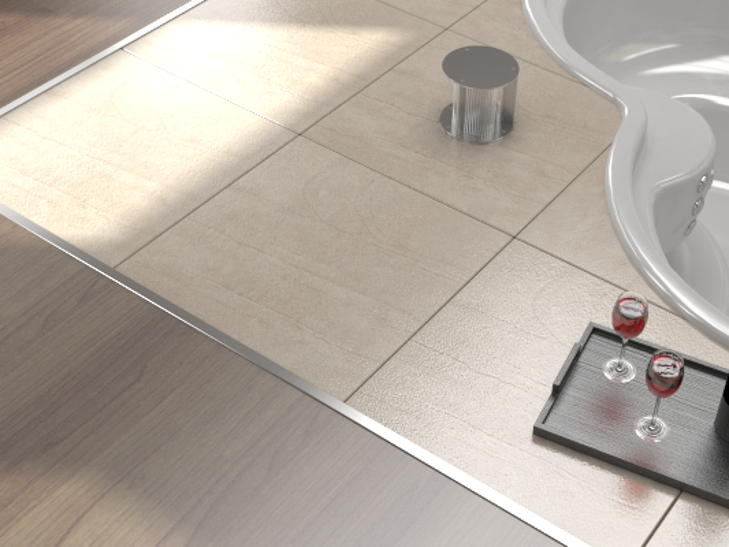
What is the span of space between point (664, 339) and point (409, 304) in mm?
426

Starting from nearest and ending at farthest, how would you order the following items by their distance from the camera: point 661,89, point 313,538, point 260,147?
1. point 313,538
2. point 260,147
3. point 661,89

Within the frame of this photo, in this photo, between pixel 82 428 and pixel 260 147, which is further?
pixel 260 147

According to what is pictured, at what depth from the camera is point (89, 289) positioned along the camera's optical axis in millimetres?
2067

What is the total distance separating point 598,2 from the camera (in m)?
3.07

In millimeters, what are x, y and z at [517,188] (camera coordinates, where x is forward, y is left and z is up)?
(2261, -288, 161)

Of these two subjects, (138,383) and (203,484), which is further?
(138,383)

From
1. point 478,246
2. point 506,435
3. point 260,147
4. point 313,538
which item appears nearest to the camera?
point 313,538

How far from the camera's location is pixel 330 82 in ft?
8.26

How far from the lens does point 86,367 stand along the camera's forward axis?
194cm

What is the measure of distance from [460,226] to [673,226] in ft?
1.74

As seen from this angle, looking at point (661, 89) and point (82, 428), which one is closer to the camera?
point (82, 428)

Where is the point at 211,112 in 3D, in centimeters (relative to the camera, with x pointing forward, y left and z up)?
(244, 30, 32)

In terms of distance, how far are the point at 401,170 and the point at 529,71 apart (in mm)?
441

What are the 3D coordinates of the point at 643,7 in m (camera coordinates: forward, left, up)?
(3.18, -0.74, 0.71)

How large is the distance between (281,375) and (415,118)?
2.39 ft

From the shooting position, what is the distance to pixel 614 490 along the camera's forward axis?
1.75 metres

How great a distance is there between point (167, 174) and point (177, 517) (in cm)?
78

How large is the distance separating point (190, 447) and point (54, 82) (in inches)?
40.0

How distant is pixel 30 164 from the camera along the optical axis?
7.59 ft

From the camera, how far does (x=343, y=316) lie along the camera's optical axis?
202 centimetres

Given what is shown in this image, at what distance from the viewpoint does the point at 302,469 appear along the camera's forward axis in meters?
1.79

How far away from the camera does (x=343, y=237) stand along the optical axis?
2161mm
